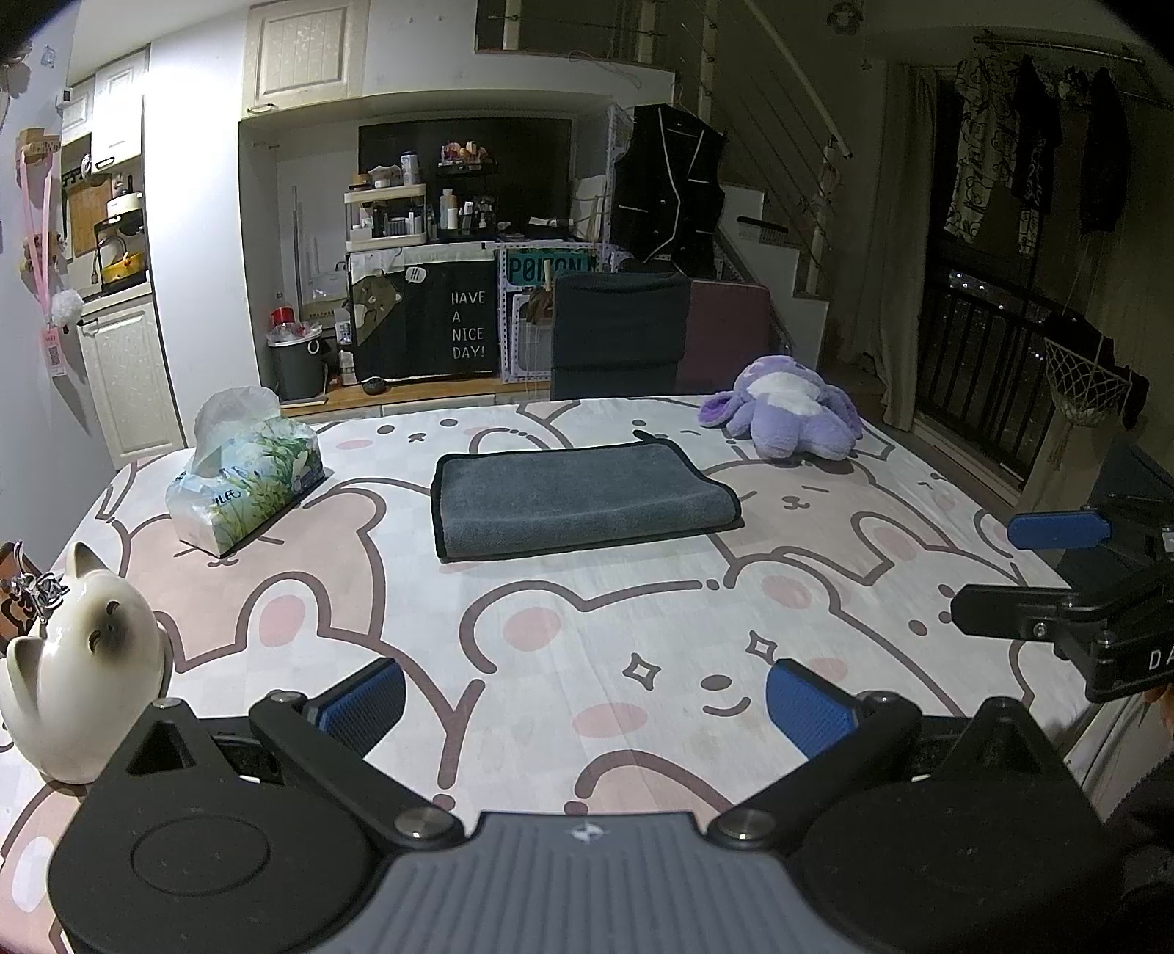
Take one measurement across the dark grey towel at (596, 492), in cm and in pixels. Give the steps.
Real size ≈ 29.9 cm
Endpoints: (433, 511), (712, 480)
Size in the image = √((712 - 433)² + (511 - 480)²) = 281 px
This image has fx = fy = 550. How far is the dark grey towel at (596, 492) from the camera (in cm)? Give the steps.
Distance from the camera = focal length × real size / size in the image = 550 × 29.9 / 281 = 58.5 cm
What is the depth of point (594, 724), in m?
0.351
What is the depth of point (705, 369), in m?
2.155
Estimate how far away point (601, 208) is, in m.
1.931
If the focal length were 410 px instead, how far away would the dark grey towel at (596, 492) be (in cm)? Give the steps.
Distance from the camera = focal length × real size / size in the image = 410 × 29.9 / 281 = 43.6 cm
